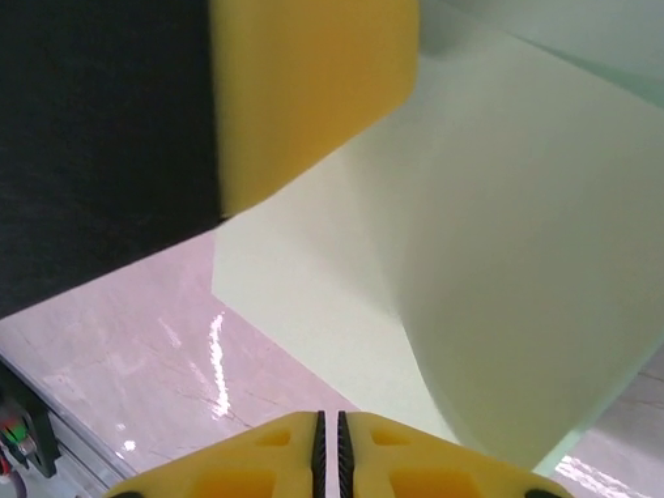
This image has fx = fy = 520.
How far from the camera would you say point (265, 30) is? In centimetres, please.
Approximately 4.8 centimeters

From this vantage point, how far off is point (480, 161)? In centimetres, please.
Approximately 8.5 centimeters

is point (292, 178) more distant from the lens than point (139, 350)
No

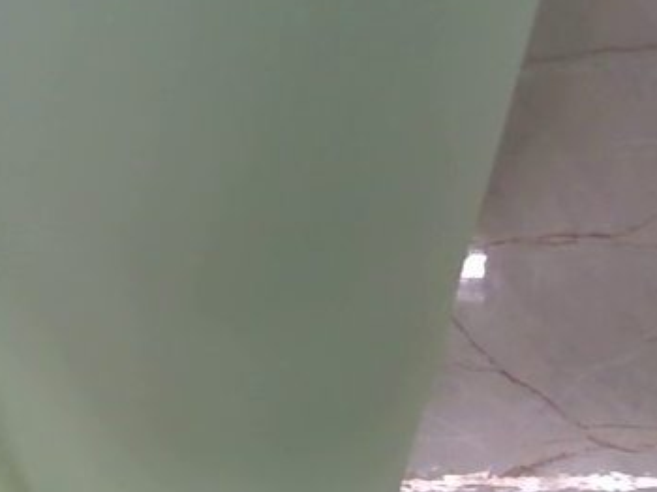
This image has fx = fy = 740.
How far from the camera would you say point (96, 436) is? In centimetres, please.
Approximately 9.5 centimeters

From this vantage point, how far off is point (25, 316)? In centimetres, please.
Approximately 8.7 centimeters

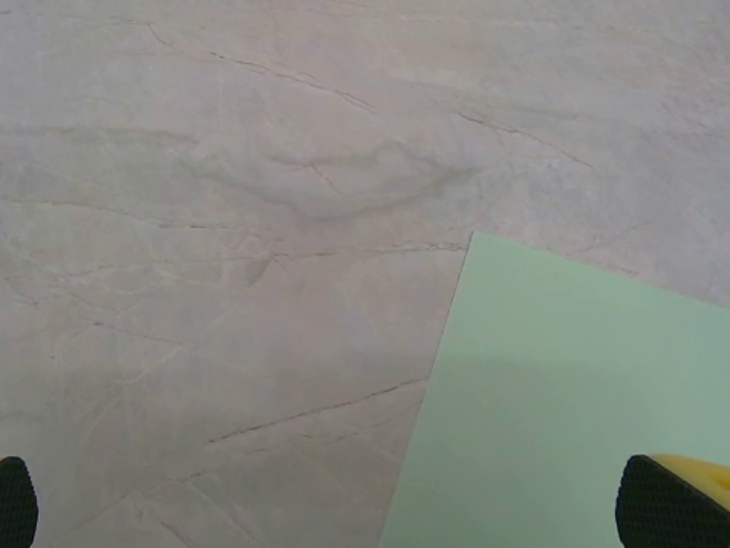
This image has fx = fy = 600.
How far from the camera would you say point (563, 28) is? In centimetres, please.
Approximately 26.9 centimeters

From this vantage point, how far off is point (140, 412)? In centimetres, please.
Approximately 14.9 centimeters

